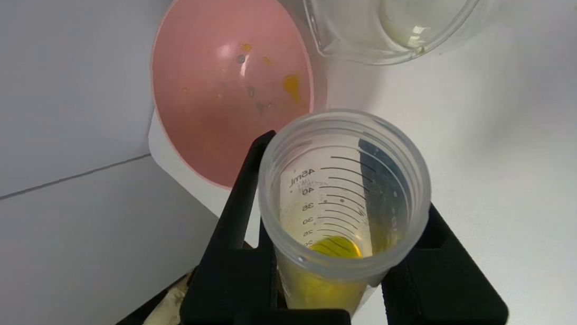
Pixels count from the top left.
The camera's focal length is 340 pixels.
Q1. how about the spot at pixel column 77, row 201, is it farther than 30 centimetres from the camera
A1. yes

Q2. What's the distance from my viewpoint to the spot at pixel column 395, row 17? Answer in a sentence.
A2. It's 24.2 centimetres away.

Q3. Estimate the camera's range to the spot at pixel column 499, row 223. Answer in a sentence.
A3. I'd say 24.6 centimetres.

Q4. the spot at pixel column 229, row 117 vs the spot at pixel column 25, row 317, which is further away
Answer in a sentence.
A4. The spot at pixel column 25, row 317 is deeper.

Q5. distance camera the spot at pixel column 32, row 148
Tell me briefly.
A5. 30.5 centimetres, roughly.

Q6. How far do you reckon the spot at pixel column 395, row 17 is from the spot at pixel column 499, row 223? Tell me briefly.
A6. Somewhere around 16.8 centimetres.

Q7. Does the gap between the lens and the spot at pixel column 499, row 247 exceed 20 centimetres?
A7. yes

